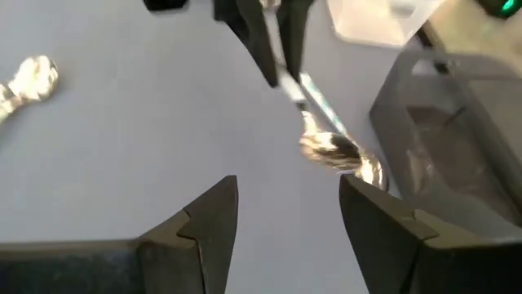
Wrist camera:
Q: In the camera image, which side of the white bin at (372,21) is the hand on: right or left?
A: Left
Q: gripper too close to the shiny silver spoon at (31,86). which way should it move sideways, left or right?
A: Right
Q: Which vertical direction in image space decreases the gripper's distance from the shiny silver spoon at (31,86)?
A: Up
Q: In this photo, would you say the shiny silver spoon at (31,86) is down or up from the white bin at (372,21)?
A: Down
